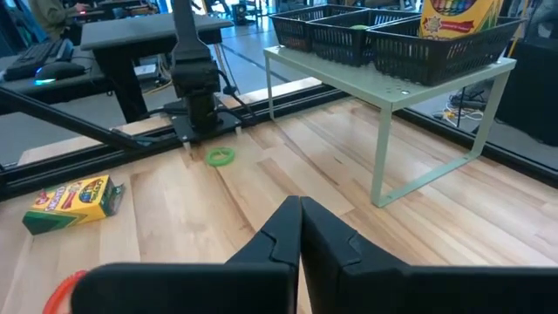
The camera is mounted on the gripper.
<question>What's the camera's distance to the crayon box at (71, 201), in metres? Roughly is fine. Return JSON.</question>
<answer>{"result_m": 0.40}</answer>
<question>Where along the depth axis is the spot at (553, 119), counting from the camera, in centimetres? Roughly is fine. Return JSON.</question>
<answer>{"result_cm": 180}</answer>
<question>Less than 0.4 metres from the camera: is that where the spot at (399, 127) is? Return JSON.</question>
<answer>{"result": false}</answer>
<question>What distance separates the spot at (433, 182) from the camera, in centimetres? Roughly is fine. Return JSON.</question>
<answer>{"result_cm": 42}</answer>
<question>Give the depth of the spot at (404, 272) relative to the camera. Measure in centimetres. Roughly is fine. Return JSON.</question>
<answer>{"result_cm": 4}</answer>
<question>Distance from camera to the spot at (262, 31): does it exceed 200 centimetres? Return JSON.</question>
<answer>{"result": true}</answer>
